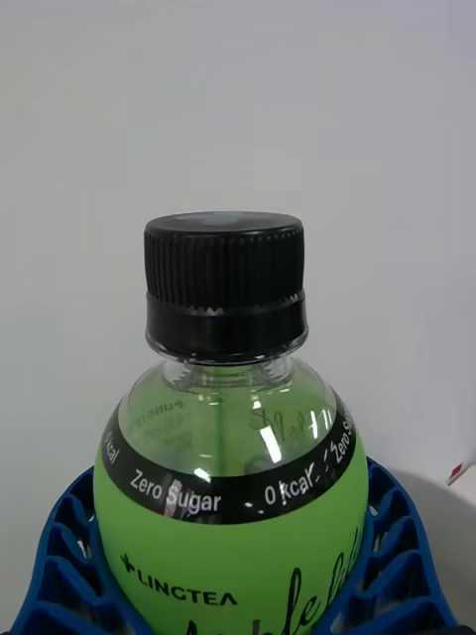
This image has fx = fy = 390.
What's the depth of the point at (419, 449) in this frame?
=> Maybe 55.1 centimetres.
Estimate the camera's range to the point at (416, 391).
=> About 50.7 centimetres from the camera.
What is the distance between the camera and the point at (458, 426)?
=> It's 60.6 centimetres away.
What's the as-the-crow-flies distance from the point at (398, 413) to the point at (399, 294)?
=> My estimate is 16.6 centimetres.
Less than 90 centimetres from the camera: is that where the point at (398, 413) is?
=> Yes.
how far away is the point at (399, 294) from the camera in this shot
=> The point at (399, 294) sits about 42.5 centimetres away.
